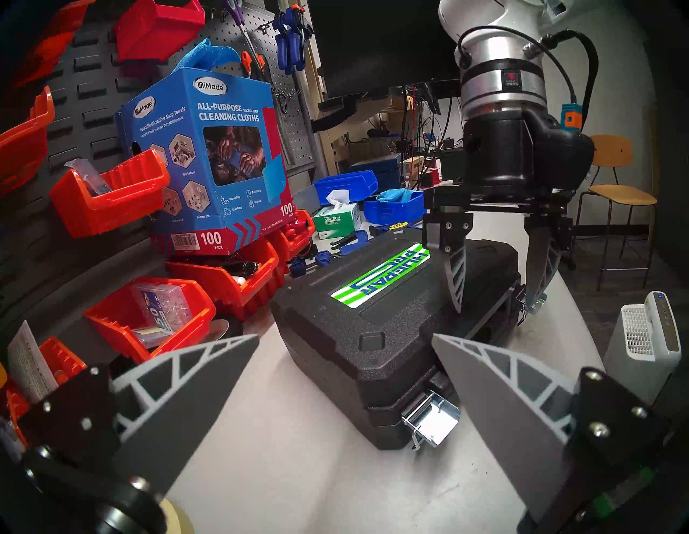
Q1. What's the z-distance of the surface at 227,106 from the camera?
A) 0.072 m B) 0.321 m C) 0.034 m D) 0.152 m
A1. B) 0.321 m

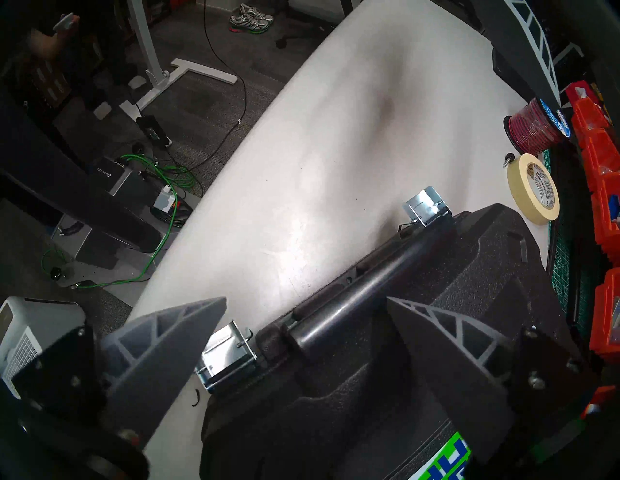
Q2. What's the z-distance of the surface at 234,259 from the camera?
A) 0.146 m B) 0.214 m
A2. B) 0.214 m

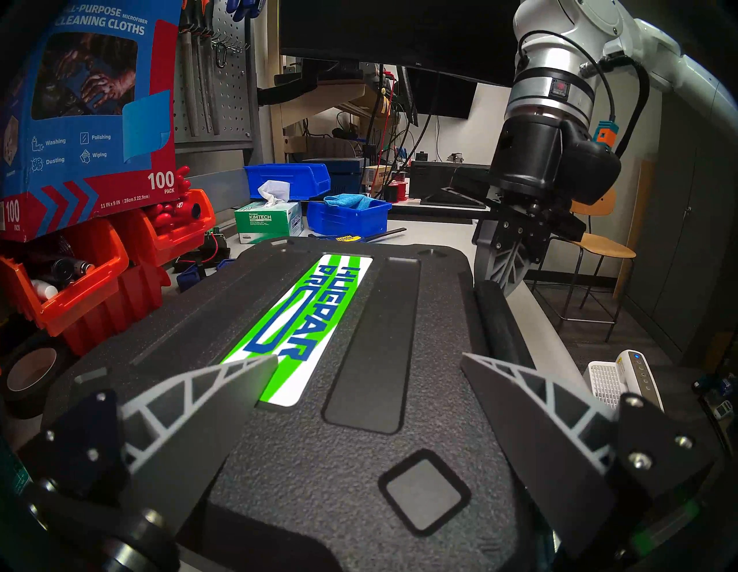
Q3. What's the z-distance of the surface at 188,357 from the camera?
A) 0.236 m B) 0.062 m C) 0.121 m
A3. C) 0.121 m

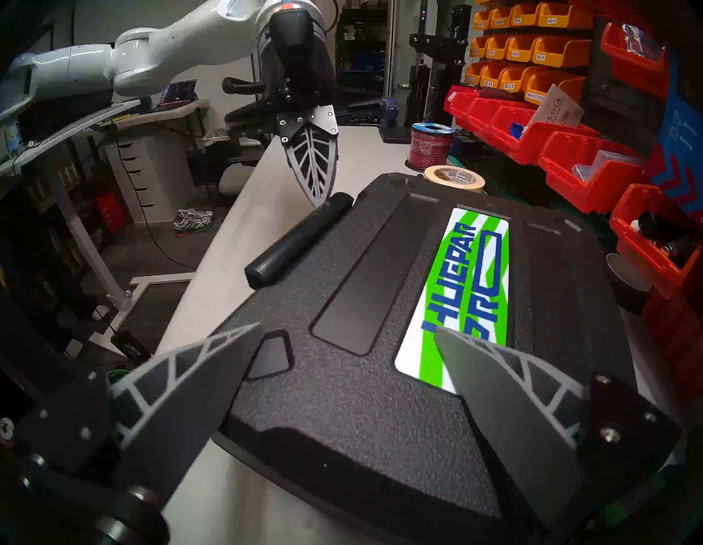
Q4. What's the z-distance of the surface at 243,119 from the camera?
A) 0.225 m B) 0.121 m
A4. A) 0.225 m

